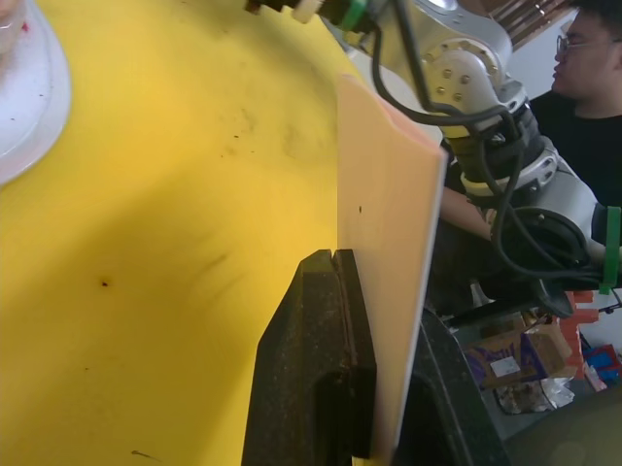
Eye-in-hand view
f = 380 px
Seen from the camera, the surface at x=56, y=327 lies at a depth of 0.105 m.
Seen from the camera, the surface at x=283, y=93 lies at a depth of 0.259 m.
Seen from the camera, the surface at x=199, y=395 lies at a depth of 0.125 m.
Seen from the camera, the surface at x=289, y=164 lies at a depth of 0.227 m.
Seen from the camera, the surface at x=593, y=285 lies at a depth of 0.299 m.
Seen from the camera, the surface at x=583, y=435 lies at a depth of 0.199 m.
